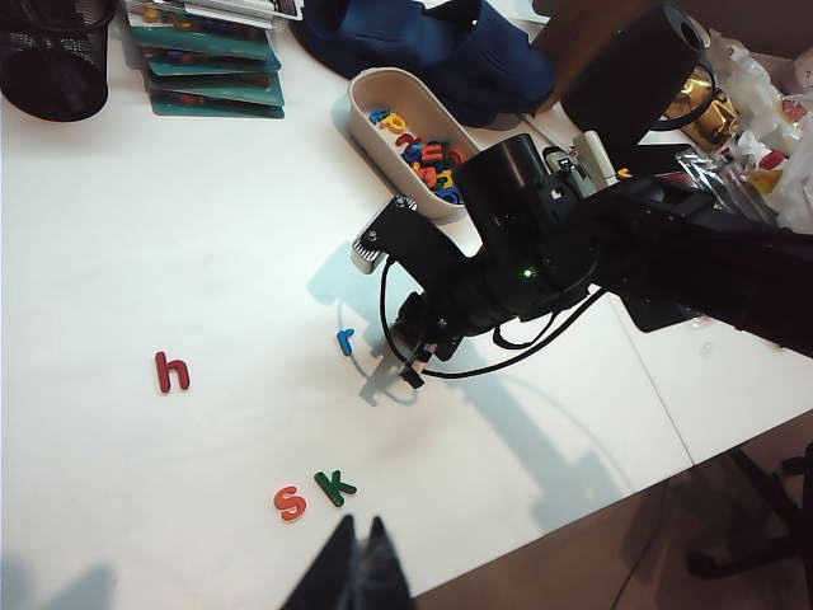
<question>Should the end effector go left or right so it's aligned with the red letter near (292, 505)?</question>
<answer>That's left.</answer>
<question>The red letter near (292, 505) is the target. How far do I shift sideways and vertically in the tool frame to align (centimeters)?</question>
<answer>Move 8.8 cm left and 26.5 cm down.</answer>
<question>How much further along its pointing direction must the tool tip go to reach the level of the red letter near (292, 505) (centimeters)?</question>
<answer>The red letter near (292, 505) is 24.5 cm ahead.</answer>
